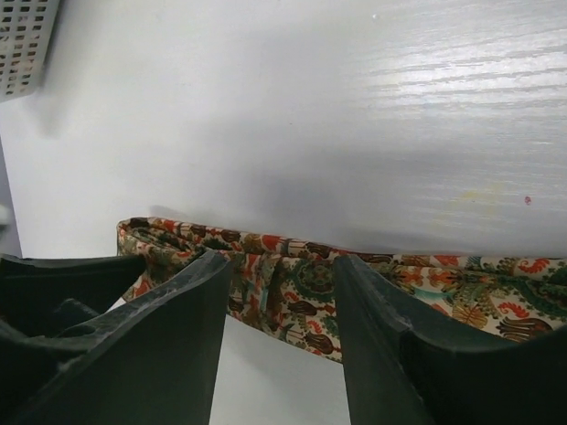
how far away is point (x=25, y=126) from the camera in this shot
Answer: Approximately 49.5 cm.
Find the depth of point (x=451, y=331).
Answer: Approximately 7.3 cm.
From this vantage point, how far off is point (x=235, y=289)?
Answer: Approximately 26.4 cm.
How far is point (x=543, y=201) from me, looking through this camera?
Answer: Approximately 14.7 cm.
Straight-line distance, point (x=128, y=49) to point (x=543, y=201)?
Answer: Approximately 30.2 cm.
